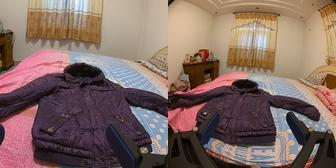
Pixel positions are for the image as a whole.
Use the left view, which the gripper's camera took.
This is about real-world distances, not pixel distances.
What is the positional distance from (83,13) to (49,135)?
2192mm

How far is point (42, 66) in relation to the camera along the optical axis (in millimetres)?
834

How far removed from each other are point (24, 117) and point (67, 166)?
8.91 inches

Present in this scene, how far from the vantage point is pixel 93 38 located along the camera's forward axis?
2.17 m

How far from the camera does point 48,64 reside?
0.90m

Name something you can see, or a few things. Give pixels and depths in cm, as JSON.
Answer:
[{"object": "dark purple quilted padded jacket", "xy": [85, 113], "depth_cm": 43.7}]

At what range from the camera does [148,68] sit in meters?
1.49

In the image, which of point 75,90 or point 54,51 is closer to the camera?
point 75,90

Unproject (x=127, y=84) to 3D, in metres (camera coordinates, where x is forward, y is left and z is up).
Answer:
(0.834, -0.310, 0.004)

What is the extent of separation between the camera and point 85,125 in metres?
0.38

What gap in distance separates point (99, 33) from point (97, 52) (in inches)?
15.26

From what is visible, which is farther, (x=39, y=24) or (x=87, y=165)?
(x=39, y=24)

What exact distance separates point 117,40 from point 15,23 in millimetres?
2020

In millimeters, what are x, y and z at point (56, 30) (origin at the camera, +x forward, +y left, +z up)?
(2039, 463, 986)

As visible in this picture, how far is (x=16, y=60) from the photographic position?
2218 millimetres

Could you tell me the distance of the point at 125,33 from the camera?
2205mm

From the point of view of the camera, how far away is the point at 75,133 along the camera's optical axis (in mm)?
342

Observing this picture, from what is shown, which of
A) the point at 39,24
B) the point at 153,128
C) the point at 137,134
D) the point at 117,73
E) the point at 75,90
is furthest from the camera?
the point at 39,24
